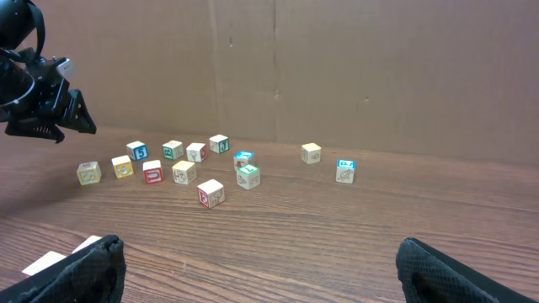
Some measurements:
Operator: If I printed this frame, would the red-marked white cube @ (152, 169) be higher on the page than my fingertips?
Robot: yes
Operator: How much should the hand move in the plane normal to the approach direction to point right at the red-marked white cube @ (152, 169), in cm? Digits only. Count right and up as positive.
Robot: [-20.6, -16.1]
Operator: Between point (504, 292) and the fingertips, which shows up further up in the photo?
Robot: the fingertips
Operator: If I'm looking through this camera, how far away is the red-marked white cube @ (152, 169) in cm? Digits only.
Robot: 48.5
